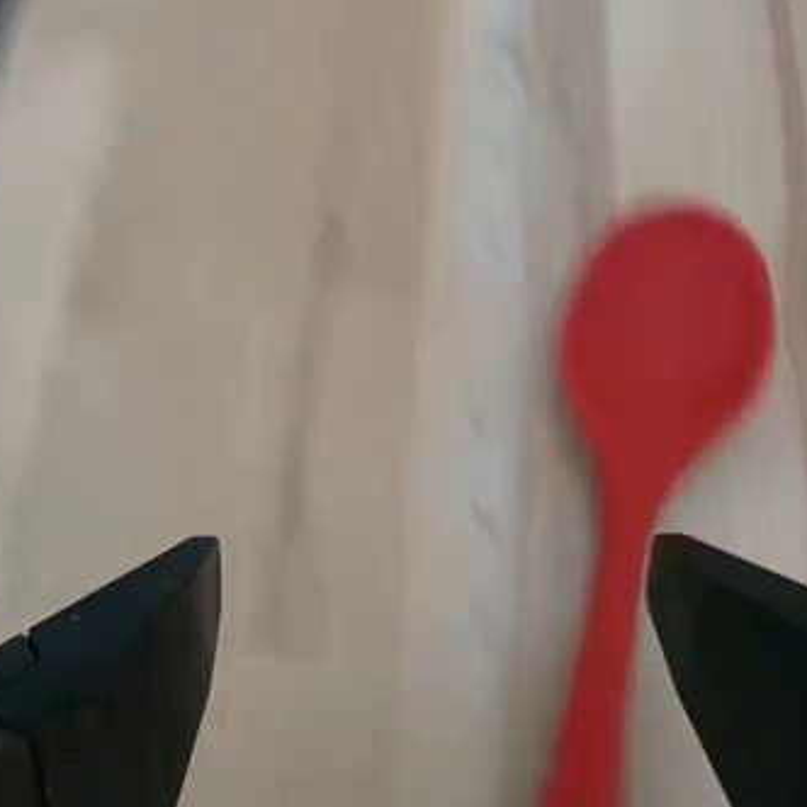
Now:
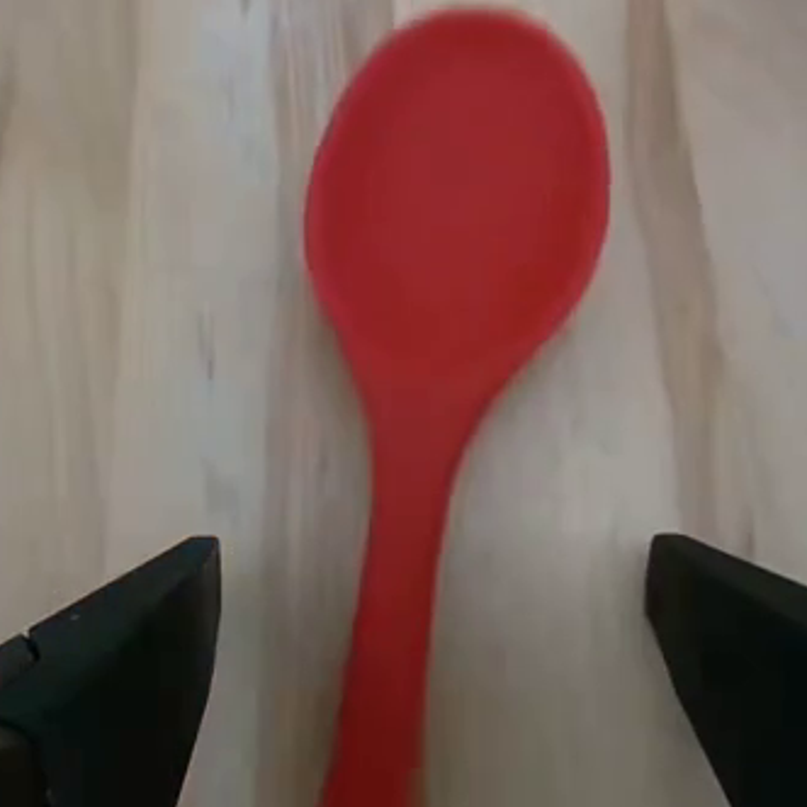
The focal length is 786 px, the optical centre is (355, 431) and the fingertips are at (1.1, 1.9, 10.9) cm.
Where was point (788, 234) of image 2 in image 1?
out of view
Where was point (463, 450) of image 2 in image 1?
[666, 510]
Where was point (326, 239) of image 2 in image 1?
[570, 354]
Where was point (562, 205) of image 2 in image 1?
[739, 333]
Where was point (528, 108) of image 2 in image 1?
[719, 275]
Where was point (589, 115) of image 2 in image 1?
[759, 274]
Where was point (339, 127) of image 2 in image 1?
[581, 280]
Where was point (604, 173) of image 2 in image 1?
[770, 313]
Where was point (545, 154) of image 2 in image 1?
[730, 307]
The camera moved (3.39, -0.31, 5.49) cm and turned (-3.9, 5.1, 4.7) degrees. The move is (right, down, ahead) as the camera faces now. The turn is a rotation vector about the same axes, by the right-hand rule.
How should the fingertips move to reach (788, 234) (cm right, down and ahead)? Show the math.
In image 1: out of view, so can't triangulate
Estimated depth ≈ 12.2 cm
Right of the camera = (x - centre x) · depth / focal length = (788 - 355) · 12.2 / 786 = 6.7 cm
Down from the camera = (y - centre y) · depth / focal length = (234 - 431) · 12.2 / 786 = -3.1 cm
Offset = (right, down, depth) - fingertips = (6.7, -3.1, 12.2) - (1.1, 1.9, 10.9) = (5.6, -5.0, 1.3) cm
Between the fingers? no
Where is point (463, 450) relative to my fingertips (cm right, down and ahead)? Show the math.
In image 1: (666, 510)
Lens distortion: small
With the camera's turn undone = (666, 510) rotated by (3.9, -5.1, -4.7) degrees = (590, 433)
Parallax in x = 590 - 463 = 127 px
Pixels from centre = 590 - 355 = 235 px
Depth = (focal length · move right - pixels from centre · move ahead) / parallax = (786 · 3.39 - 235 · 5.49) / 127 = (2664.54 - 1290.15) / 127 = 1374.39 / 127 = 10.8 cm
Right of the camera = (x - centre x) · depth / focal length = (463 - 355) · 10.8 / 786 = 1.5 cm
Down from the camera = (y - centre y) · depth / focal length = (450 - 431) · 10.8 / 786 = 0.3 cm
Offset = (right, down, depth) - fingertips = (1.5, 0.3, 10.8) - (1.1, 1.9, 10.9) = (0.4, -1.6, -0.1) cm
Between the fingers? maybe
